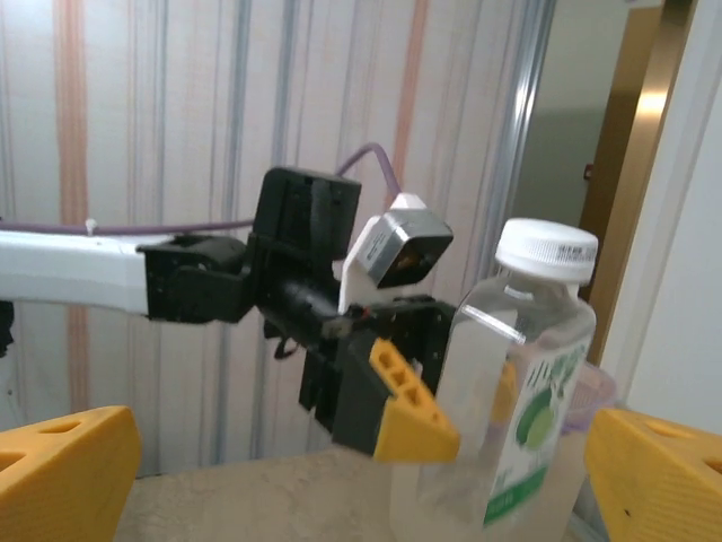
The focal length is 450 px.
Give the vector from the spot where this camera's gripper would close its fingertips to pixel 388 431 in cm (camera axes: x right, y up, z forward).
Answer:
(1.4, -4.6, 12.2)

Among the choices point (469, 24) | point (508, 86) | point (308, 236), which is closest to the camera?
point (308, 236)

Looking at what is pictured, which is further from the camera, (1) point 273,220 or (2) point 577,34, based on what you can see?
(2) point 577,34

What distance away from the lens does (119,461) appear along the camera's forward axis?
88mm

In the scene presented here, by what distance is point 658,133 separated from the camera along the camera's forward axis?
0.70 m

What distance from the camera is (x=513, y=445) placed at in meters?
0.20

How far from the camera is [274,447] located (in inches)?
35.03

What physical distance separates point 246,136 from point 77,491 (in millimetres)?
704

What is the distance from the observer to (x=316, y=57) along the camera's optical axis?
0.73 meters

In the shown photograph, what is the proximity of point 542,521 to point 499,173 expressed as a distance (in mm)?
631

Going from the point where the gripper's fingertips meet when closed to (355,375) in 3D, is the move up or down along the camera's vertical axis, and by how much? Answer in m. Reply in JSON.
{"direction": "down", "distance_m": 0.021}

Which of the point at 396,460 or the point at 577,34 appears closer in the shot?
the point at 396,460

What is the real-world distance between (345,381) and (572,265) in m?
0.13

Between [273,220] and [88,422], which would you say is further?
[273,220]

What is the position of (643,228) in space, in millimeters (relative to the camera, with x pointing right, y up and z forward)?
(472, 66, 730)

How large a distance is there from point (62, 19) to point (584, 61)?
7.945ft

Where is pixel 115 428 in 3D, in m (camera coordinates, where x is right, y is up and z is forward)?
(-0.048, -0.032, 0.087)

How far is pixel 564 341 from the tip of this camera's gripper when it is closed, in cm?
13.4

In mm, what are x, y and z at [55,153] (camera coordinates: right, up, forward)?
(-432, 164, 628)

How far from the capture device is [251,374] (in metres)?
0.83

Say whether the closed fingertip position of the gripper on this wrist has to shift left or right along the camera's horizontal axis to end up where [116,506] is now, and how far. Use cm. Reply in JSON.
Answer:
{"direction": "left", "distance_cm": 4.9}

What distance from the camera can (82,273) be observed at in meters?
0.33

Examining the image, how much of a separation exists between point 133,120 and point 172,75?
3.47 inches

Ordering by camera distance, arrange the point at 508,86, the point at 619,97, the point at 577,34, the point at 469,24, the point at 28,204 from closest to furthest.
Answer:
the point at 28,204 → the point at 469,24 → the point at 508,86 → the point at 619,97 → the point at 577,34

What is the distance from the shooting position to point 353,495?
2.446 ft

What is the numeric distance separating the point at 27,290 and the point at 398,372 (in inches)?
11.52

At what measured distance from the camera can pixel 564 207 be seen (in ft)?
7.66
